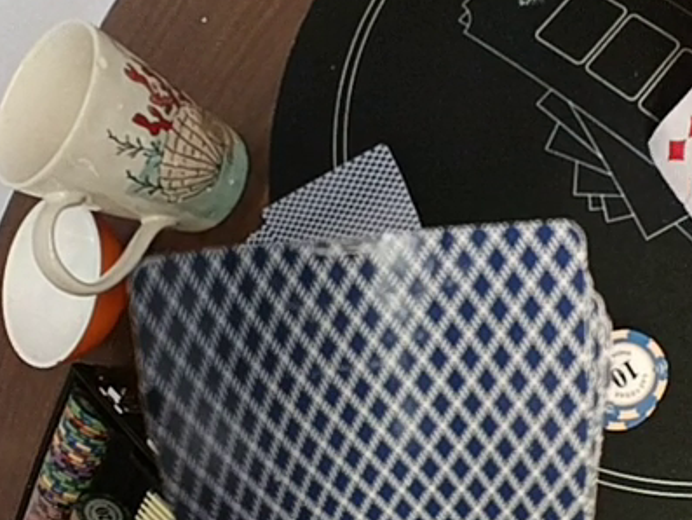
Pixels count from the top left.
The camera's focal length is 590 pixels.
How far into the scene is the spot at pixel <239, 276>, counting from the camera?
[A] 6.4 cm [B] 4.2 cm
[A]
The mug at <119, 157> vs the blue-backed deck at <379, 445>: is the first one nearer the camera?
[A] Yes [B] No
[B]
Distance of the spot at pixel <474, 182> from the lens?
[A] 58.9 cm [B] 29.7 cm
[B]
Where along the depth axis is the spot at pixel <407, 349>, counting from the camera?
[A] 6.4 cm [B] 4.4 cm
[A]
Guess how far the spot at pixel <236, 510> is from the lens.
[A] 6.4 cm [B] 3.2 cm
[A]
At what distance from the camera does the spot at pixel <56, 377> appear?
[A] 42.4 cm [B] 18.0 cm [C] 27.7 cm
[A]
Which is the more distant of the spot at pixel <614, 232> and the spot at pixel <234, 430>?
[A] the spot at pixel <614, 232> [B] the spot at pixel <234, 430>
[A]
